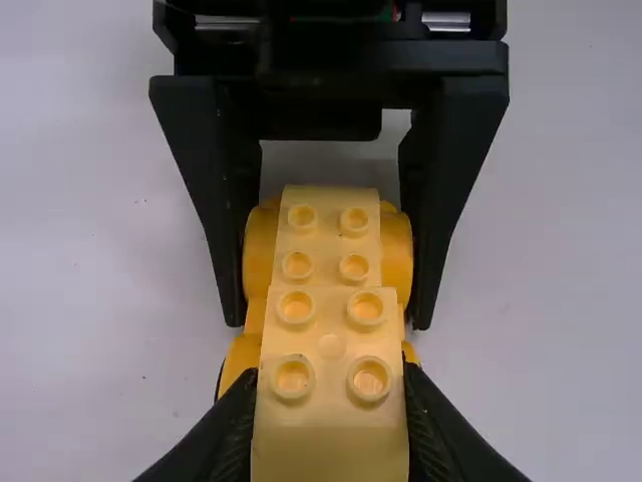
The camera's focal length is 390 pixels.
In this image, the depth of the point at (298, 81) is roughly 102 mm.
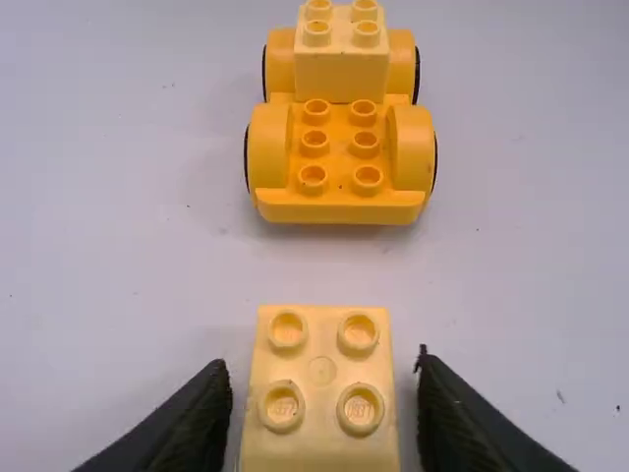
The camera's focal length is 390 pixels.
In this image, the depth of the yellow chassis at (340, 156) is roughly 120 mm.
